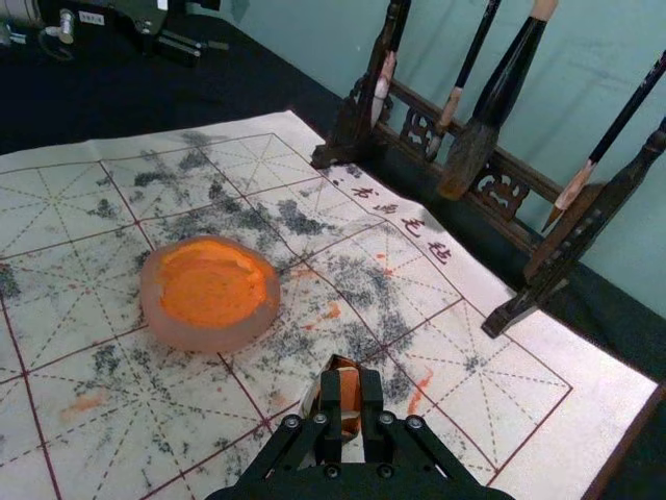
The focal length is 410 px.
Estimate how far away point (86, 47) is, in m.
0.560
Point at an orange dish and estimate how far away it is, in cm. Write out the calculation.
Position in the image: (209, 289)
Edge pixels: (141, 294), (279, 294)
Size in pixels = 279 - 141 = 138 px
Real size ≈ 9.2 cm
Depth = focal length · real size / size in pixels = 410 · 9.2 / 138 = 27.3 cm
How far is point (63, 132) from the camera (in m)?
0.407
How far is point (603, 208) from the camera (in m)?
0.271
